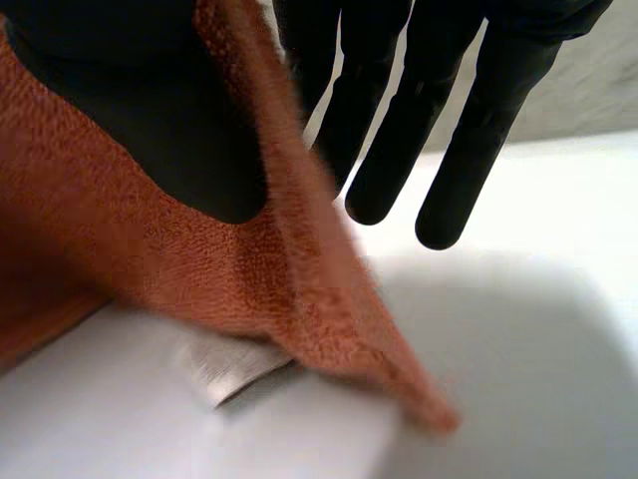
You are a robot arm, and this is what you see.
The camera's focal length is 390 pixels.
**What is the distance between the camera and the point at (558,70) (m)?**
approximately 0.506 meters

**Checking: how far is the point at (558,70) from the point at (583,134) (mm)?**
approximately 90 millimeters

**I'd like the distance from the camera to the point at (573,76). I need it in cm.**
approximately 50.2 centimeters

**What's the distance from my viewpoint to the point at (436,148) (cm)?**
approximately 60.8 centimeters

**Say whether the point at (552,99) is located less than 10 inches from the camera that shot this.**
no

